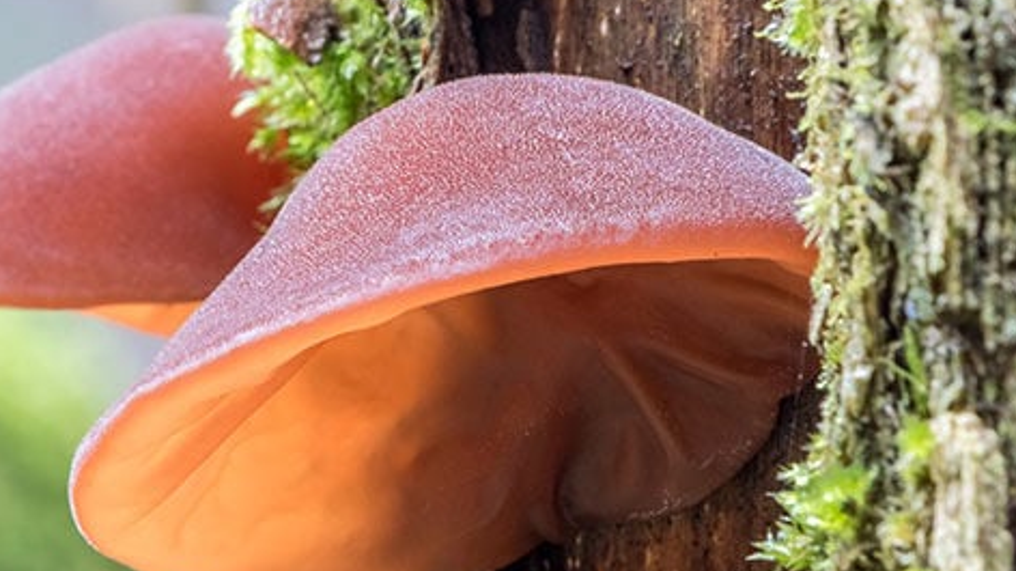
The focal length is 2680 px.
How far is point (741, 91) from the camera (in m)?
0.207
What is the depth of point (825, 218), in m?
0.180
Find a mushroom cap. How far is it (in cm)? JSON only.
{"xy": [466, 347], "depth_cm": 20.5}
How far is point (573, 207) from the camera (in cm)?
17.8
